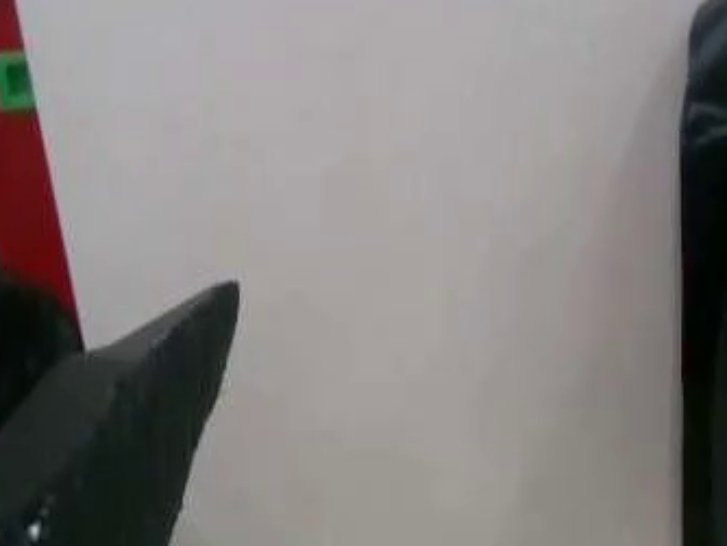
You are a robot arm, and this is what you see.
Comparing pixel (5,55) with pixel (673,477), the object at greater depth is pixel (5,55).
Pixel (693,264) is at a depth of 42.3 centimetres.
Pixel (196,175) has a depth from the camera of 52.9 centimetres.
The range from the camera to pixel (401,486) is 55.4 centimetres.
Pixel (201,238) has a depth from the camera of 53.9 centimetres.
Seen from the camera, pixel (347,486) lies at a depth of 56.3 centimetres.
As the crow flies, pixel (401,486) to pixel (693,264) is 25.7 centimetres.
